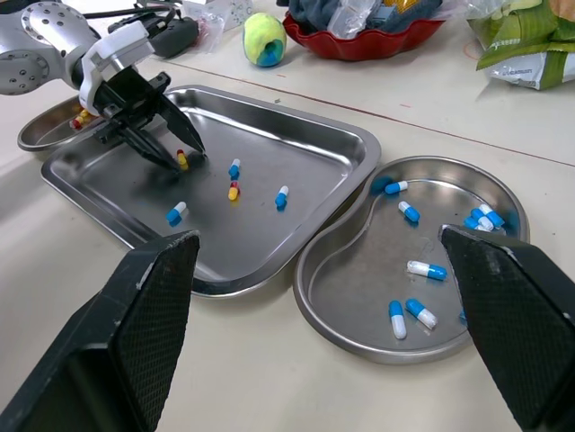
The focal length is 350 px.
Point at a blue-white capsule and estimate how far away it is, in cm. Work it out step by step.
Pixel: (396, 310)
Endpoints: (393, 300), (400, 339)
Apparent size = √((400 − 393)² + (339 − 300)²) = 40 px
True size ≈ 2.4 cm
Distance from the camera = focal length × true size ÷ apparent size = 350 × 2.4 ÷ 40 = 21.0 cm
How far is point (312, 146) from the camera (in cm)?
35.1
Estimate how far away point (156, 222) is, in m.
0.302
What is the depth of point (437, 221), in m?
0.260
